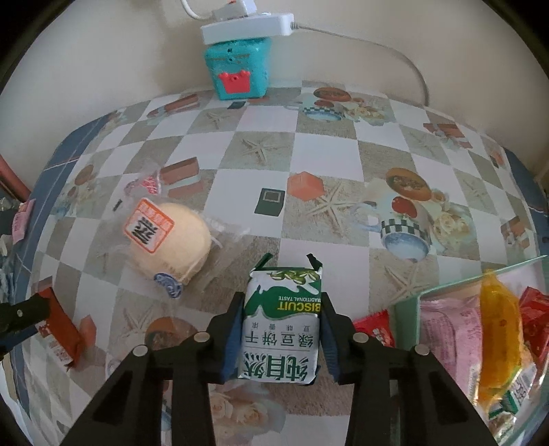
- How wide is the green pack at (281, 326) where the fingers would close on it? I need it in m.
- Around 0.038 meters across.
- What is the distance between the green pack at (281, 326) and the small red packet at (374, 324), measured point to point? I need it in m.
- Around 0.065 meters, point to point.
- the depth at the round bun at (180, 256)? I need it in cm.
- The depth is 11.5 centimeters.
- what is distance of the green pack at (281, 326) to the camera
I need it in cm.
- Its depth is about 9.8 centimeters.
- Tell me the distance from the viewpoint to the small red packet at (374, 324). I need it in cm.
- Looks like 11.8 centimeters.
